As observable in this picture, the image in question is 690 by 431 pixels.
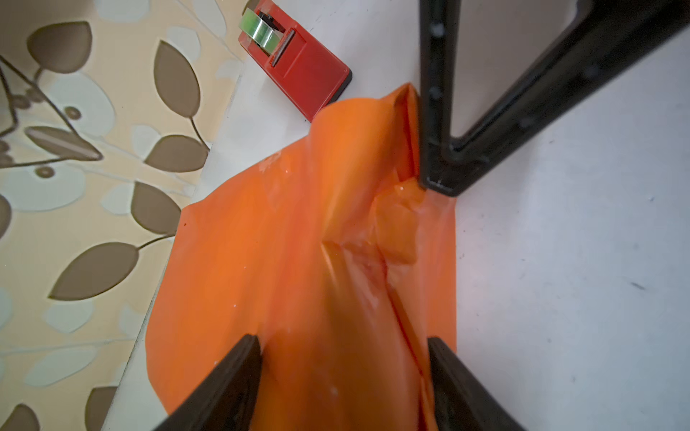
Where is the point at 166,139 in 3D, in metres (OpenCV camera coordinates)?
(-0.327, -0.130, 0.441)

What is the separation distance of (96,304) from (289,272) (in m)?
0.52

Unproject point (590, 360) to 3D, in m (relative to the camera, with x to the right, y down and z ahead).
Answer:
(0.095, 0.053, 0.093)

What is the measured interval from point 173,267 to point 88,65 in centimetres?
40.5

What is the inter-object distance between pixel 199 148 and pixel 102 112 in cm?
13.9

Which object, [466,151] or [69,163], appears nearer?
[466,151]

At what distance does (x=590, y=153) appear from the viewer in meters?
0.11

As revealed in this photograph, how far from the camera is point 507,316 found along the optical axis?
0.11 metres

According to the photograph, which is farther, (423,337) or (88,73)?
(88,73)

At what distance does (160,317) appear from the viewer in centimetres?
16.5

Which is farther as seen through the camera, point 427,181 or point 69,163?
point 69,163

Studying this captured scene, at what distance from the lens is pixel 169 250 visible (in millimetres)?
470

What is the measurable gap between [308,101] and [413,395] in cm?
23.2

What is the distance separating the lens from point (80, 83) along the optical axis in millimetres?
357

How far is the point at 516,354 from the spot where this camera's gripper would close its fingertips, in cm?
7.9

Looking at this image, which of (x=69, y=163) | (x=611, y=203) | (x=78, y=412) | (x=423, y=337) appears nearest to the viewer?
(x=423, y=337)

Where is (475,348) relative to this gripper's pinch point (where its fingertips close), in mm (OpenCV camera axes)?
(64, 10, 22)

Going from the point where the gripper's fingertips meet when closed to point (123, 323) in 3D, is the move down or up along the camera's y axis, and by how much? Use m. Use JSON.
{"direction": "down", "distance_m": 0.133}

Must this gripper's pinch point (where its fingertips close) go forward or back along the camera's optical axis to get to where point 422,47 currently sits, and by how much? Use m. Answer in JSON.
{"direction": "back", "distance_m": 0.028}

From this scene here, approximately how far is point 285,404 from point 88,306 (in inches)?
20.74

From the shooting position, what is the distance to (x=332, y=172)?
0.08m

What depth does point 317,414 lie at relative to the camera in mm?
71

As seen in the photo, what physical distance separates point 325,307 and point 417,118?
67 millimetres

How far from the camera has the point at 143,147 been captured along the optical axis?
1.376 feet

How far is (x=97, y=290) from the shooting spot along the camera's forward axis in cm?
40.4

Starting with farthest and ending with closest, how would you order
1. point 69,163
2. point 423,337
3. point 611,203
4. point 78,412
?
point 78,412 → point 69,163 → point 611,203 → point 423,337

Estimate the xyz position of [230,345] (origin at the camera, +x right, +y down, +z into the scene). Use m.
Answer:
(-0.051, 0.055, 0.108)
